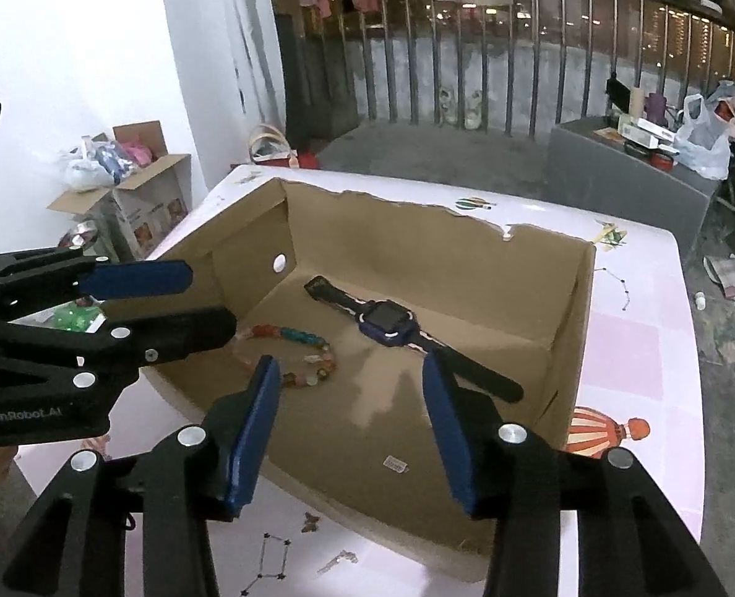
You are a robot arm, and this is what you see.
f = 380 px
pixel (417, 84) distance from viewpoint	208.3 centimeters
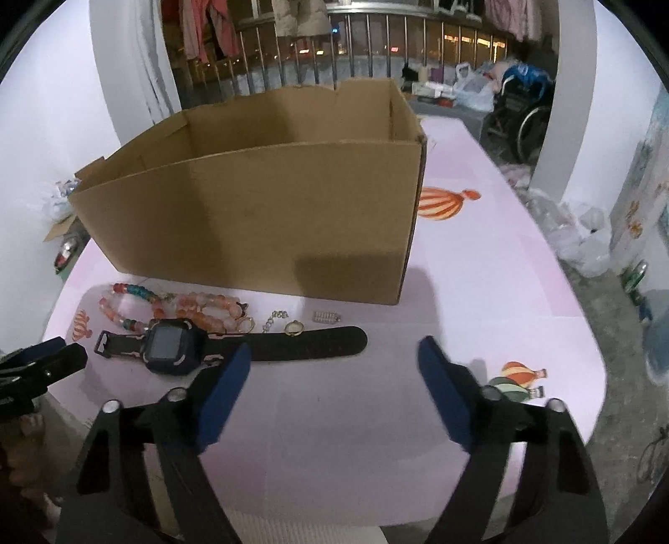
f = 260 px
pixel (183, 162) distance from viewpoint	10.4 centimeters
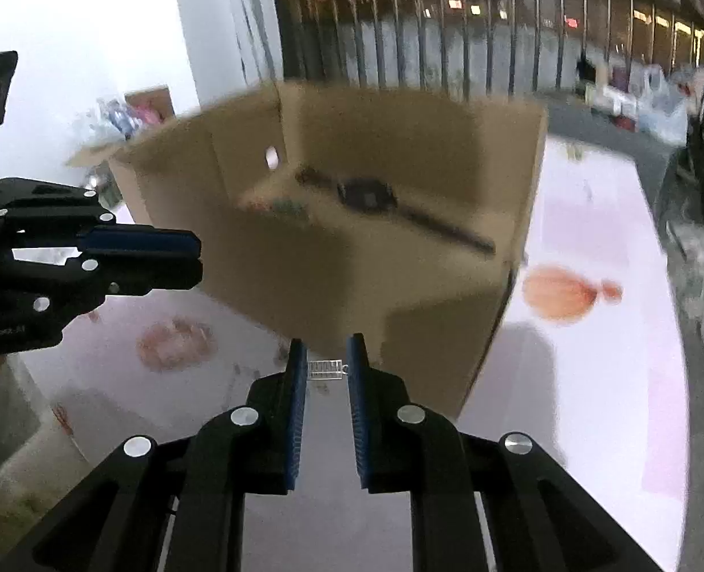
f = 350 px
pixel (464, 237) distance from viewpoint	29.4 centimeters
